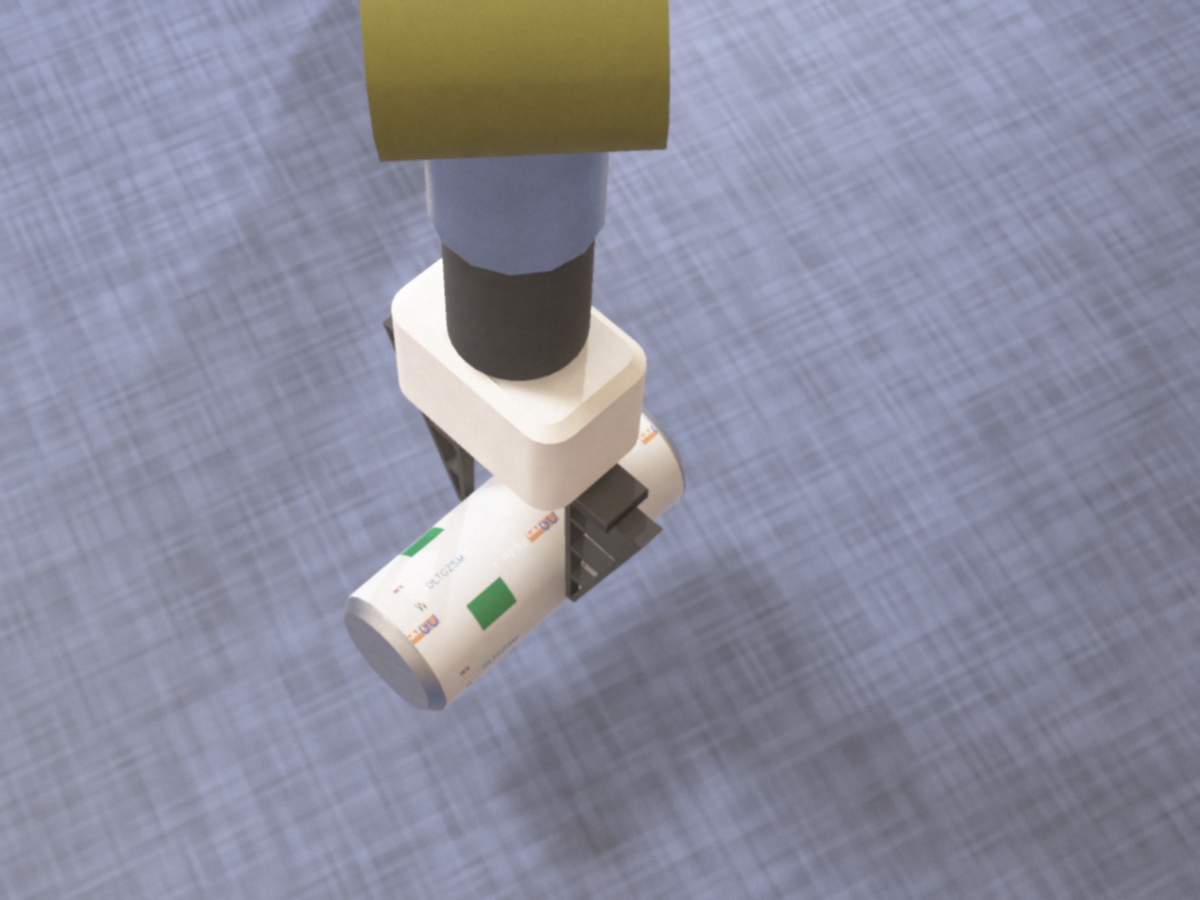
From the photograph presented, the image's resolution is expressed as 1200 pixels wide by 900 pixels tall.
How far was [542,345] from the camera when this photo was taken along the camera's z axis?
537mm

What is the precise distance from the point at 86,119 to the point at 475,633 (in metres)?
0.402

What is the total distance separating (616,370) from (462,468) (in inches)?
5.11

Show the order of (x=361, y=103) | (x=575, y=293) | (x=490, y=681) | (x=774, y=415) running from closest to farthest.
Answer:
(x=575, y=293) → (x=490, y=681) → (x=774, y=415) → (x=361, y=103)

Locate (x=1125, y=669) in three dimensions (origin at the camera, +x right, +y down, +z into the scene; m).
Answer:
(0.222, 0.093, 0.776)

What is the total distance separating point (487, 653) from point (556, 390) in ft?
0.463

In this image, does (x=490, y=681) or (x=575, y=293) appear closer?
(x=575, y=293)

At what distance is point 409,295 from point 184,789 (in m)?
0.285

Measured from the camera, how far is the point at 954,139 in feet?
2.955

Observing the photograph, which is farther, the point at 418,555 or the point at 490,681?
the point at 490,681

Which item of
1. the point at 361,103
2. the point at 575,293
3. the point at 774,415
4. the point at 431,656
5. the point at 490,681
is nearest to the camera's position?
the point at 575,293

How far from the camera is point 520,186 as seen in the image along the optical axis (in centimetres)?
46.9

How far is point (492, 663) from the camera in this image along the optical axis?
0.666 m

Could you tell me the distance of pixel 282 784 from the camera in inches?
29.69

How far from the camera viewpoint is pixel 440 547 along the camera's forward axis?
659mm

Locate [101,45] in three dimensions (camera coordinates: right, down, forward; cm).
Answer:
(-25.2, -20.4, 92.8)

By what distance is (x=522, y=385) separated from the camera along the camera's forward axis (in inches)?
21.80

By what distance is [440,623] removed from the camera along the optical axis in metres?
0.644

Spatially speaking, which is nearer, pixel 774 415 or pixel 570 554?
pixel 570 554

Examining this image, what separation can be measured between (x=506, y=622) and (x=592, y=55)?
0.281m

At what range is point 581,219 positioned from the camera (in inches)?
19.34

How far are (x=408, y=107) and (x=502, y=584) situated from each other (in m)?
0.259

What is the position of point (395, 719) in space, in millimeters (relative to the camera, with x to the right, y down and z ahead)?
(-85, 113, 767)
